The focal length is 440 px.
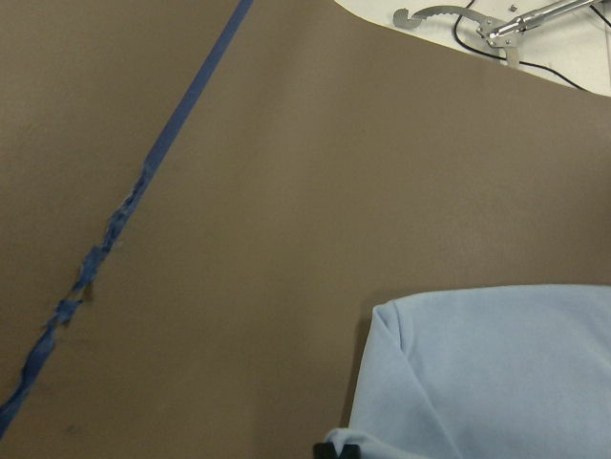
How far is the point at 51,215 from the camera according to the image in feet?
0.82

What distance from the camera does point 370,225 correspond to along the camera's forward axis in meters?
0.28

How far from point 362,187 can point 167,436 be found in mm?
181

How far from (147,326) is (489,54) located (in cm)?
49.9

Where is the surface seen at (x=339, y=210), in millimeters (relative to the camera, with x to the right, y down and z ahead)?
(21, -13, 280)

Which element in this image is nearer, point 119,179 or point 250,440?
point 250,440

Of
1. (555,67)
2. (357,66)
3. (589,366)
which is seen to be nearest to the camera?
(589,366)

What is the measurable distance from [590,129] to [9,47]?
43.2 cm

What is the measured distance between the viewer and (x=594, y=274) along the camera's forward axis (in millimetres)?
285

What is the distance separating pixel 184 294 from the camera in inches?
9.47

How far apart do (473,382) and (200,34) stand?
0.984 feet

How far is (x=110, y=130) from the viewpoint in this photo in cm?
28.3

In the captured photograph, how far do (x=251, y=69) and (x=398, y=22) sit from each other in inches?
11.34

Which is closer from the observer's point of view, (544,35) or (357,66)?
(357,66)

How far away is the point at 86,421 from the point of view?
0.675 feet

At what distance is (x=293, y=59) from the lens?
335 millimetres

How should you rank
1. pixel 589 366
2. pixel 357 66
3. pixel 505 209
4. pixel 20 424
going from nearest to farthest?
1. pixel 20 424
2. pixel 589 366
3. pixel 505 209
4. pixel 357 66

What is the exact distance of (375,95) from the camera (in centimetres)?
33.0

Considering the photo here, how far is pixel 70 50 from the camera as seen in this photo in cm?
30.9

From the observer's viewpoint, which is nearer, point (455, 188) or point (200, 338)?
point (200, 338)

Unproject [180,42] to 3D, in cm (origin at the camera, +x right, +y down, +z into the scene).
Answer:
(-9.2, -13.9, 32.7)

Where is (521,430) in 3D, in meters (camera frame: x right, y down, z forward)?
(0.113, 0.104, 0.232)

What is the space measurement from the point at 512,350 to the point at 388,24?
1.401 feet
